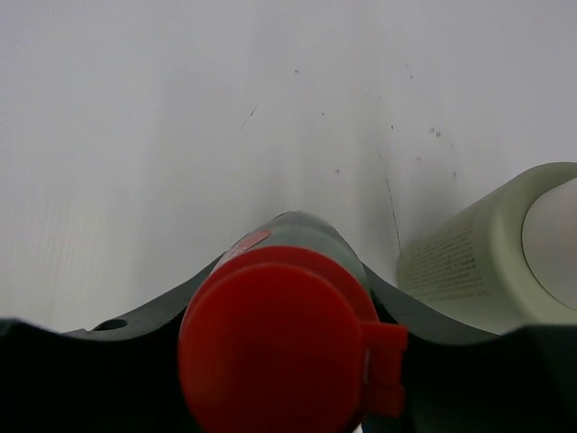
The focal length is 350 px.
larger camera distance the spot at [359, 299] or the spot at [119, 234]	the spot at [119, 234]
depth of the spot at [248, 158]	0.252 m
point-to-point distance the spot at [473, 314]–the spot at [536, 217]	0.054 m
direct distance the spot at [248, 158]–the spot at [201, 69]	0.085 m
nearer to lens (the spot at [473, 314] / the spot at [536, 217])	the spot at [536, 217]
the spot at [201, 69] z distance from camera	0.272 m
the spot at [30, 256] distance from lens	0.235 m
